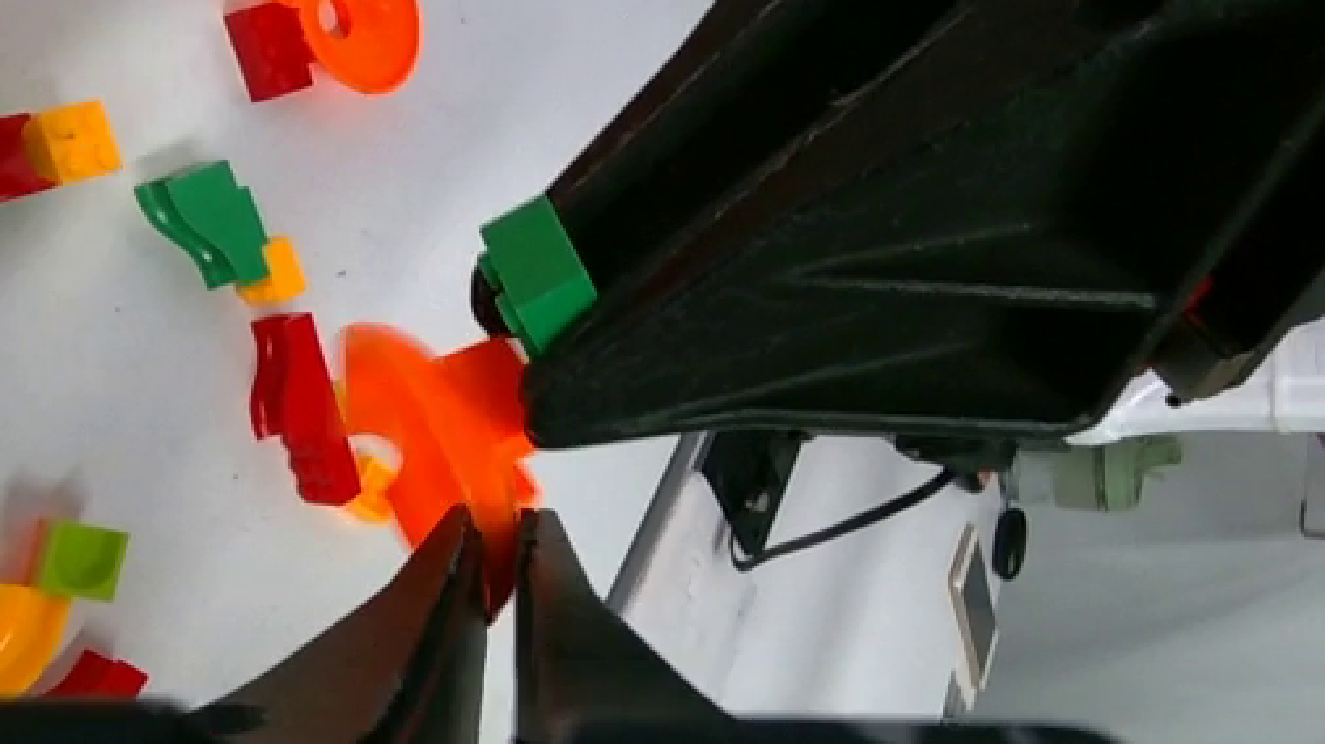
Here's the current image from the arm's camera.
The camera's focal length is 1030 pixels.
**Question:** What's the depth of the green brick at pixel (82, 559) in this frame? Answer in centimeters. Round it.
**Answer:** Around 22 cm.

